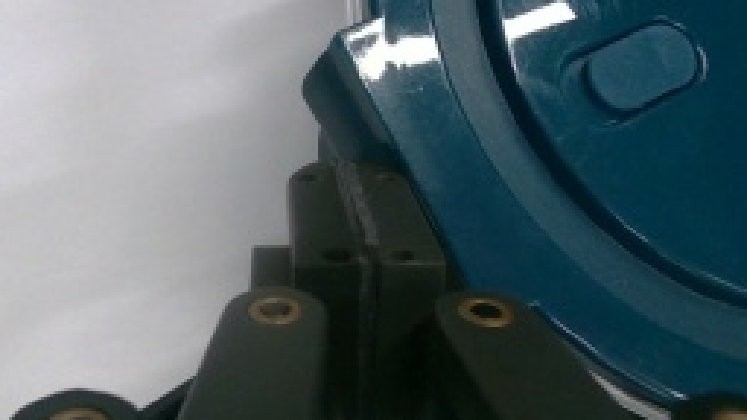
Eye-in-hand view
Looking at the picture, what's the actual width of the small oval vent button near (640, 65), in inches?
Somewhere near 0.5in.
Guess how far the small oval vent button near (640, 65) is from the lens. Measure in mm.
Depth: 103mm.
